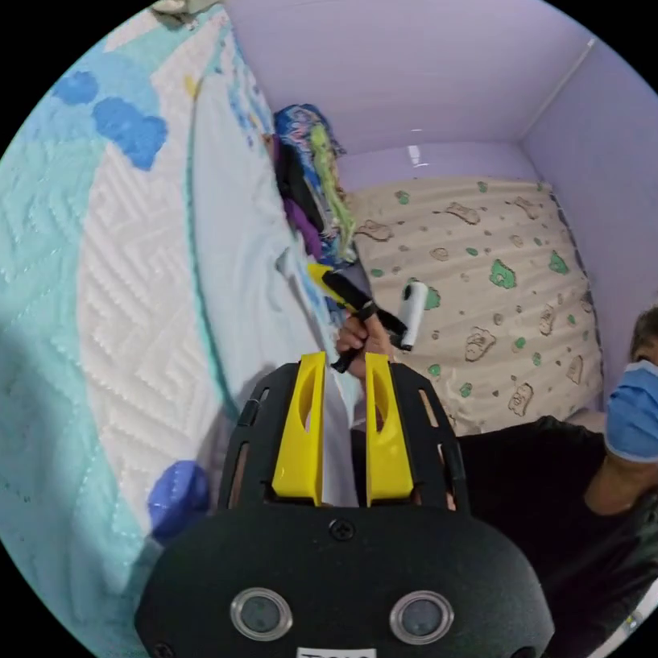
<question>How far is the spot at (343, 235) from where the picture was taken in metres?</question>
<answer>1.20</answer>
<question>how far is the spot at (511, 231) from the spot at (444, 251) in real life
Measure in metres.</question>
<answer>0.73</answer>
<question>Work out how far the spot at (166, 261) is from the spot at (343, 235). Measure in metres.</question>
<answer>1.17</answer>
